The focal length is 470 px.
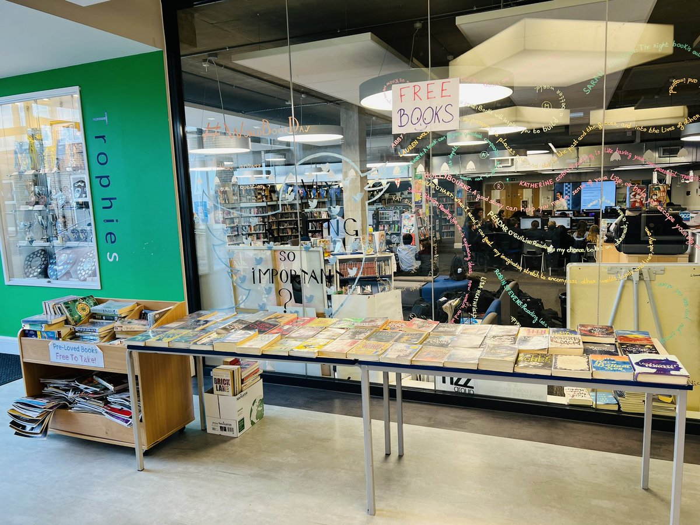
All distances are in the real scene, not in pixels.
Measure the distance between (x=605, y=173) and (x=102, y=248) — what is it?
4481 mm

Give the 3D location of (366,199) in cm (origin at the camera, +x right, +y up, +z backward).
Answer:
(13, 52, -392)

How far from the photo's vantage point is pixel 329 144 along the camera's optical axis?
3.96m

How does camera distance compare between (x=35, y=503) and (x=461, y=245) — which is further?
(x=461, y=245)

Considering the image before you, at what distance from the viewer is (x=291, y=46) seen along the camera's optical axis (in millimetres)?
3979

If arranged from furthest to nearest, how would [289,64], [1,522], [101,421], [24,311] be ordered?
[24,311] > [289,64] > [101,421] > [1,522]

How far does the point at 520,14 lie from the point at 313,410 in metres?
3.37

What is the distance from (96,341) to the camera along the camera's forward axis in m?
3.37

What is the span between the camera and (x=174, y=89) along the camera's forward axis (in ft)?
14.3

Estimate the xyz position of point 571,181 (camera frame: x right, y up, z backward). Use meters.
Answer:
(1.55, 0.57, -3.31)

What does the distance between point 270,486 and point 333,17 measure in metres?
3.52

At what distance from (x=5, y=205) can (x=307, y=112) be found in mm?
3863

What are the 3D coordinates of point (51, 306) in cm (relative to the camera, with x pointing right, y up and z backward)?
(-219, -32, -346)

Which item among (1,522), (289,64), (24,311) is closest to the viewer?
(1,522)

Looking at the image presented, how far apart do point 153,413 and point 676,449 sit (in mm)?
3097

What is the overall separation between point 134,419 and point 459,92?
3213 mm

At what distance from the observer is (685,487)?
2.75m

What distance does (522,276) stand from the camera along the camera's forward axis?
3.54 m

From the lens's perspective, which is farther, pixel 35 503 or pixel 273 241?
pixel 273 241

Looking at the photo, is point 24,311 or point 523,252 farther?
point 24,311

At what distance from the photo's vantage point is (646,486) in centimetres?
276

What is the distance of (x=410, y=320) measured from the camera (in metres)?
3.57

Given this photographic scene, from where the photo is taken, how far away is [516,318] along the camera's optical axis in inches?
143
